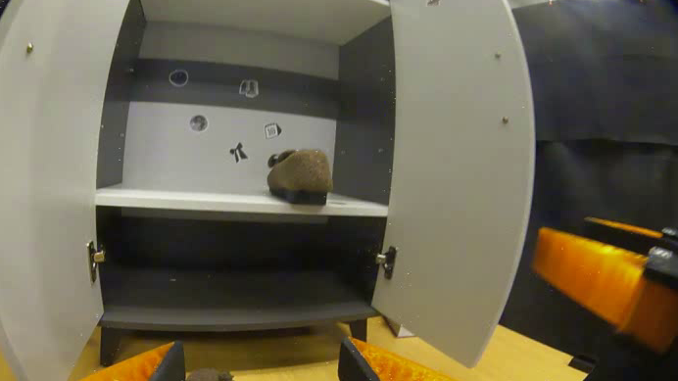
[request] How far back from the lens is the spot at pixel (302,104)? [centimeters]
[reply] 73.0 centimeters
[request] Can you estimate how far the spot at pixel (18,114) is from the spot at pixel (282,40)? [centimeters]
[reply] 66.9 centimeters
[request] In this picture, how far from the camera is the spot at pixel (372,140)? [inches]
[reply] 24.1 inches
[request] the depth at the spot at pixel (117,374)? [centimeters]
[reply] 8.1 centimeters
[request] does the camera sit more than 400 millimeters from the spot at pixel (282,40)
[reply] yes
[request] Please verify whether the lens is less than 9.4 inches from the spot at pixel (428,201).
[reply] no
